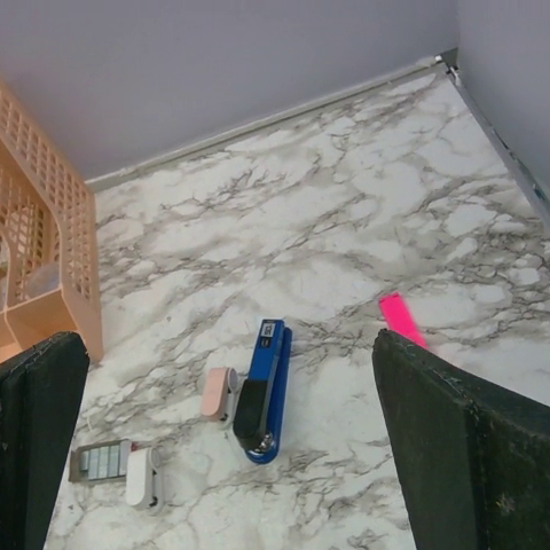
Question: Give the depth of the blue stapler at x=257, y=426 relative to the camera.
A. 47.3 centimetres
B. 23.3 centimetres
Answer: A. 47.3 centimetres

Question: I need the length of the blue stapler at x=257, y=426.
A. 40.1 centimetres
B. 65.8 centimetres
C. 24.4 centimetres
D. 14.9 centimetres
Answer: D. 14.9 centimetres

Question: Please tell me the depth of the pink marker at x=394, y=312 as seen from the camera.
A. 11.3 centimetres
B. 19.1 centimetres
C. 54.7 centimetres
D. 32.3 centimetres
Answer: C. 54.7 centimetres

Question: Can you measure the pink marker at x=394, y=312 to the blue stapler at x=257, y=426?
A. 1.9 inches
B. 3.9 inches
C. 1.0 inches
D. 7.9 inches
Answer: D. 7.9 inches

